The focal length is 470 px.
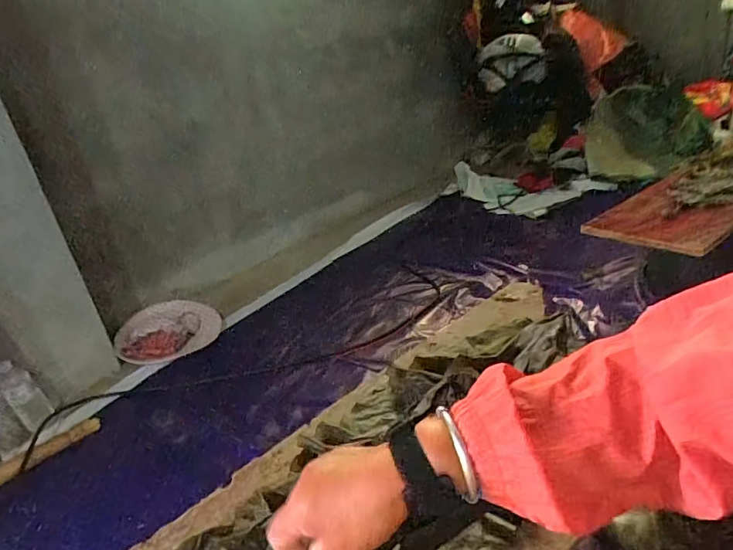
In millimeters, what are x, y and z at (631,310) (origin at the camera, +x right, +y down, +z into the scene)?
(781, 106, 1393)

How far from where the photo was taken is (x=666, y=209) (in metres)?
1.096

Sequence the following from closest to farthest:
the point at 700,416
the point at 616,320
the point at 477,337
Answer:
the point at 700,416 < the point at 477,337 < the point at 616,320

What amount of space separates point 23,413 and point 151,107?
86.6 centimetres

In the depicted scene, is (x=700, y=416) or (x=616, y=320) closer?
(x=700, y=416)

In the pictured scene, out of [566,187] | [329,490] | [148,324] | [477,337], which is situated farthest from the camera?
[566,187]

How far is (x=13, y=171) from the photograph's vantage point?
1162mm

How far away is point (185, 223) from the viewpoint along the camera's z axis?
157.2cm

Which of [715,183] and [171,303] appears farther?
[171,303]

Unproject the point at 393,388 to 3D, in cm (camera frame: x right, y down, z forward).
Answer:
(3.3, 14.2, 59.2)

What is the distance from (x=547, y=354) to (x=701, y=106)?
241.0cm

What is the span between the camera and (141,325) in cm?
158.9

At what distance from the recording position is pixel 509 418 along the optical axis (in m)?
0.322

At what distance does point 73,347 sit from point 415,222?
1183 millimetres

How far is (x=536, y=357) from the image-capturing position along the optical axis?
599 millimetres

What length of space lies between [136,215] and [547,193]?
180.1 centimetres

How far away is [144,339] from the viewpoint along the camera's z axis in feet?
5.021

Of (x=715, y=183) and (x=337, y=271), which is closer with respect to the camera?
(x=715, y=183)

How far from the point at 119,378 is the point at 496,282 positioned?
1.270 metres

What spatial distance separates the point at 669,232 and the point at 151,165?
1.318 meters

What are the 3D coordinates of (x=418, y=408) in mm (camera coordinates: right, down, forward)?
(59, 151, 534)

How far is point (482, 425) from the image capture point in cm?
33.0

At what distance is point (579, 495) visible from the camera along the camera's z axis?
320 millimetres
